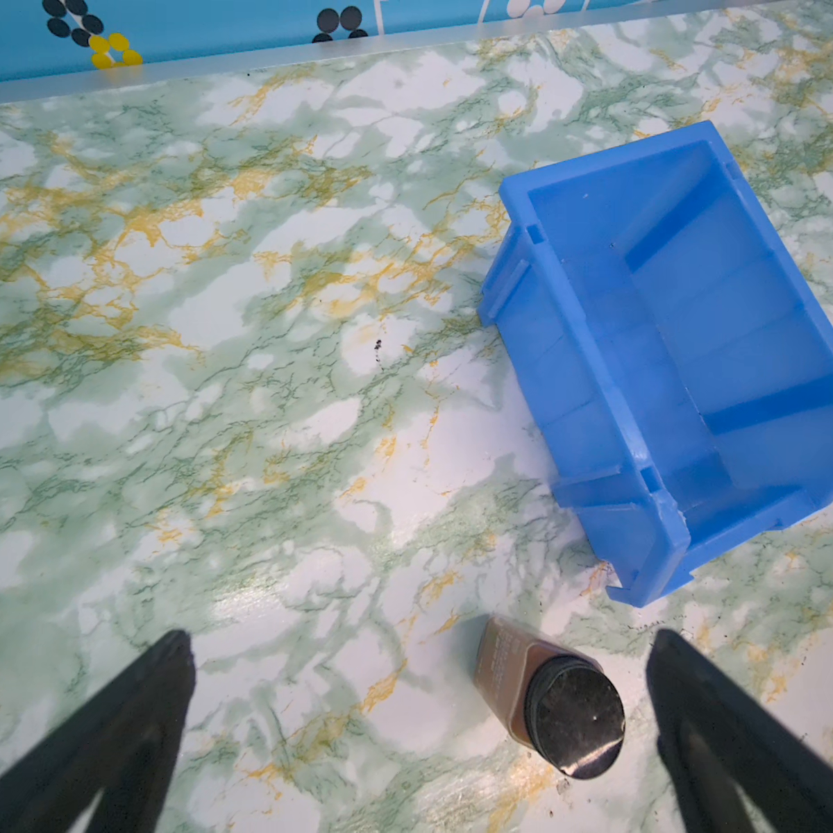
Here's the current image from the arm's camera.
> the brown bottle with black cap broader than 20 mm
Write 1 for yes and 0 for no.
1
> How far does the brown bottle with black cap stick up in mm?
Its top is 103 mm up.
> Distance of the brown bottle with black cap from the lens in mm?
206 mm from the camera.
